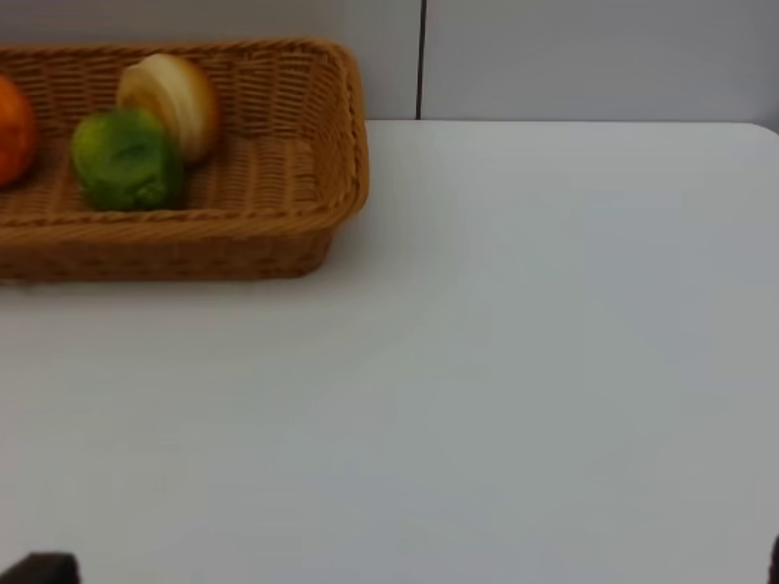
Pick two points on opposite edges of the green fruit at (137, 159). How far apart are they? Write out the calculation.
Real size ~ 6.1 cm
Opposite edges: (73, 159), (179, 159)
Apparent size = 179 - 73 = 106 px
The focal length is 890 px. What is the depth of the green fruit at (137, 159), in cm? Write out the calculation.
Distance from the camera = focal length * real size / apparent size = 890 * 6.1 / 106 = 51.2 cm
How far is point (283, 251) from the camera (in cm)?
52.3
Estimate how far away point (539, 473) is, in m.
0.458
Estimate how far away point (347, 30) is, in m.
0.622
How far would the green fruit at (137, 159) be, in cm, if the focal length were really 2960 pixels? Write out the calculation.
Distance from the camera = focal length * real size / apparent size = 2960 * 6.1 / 106 = 170.3 cm
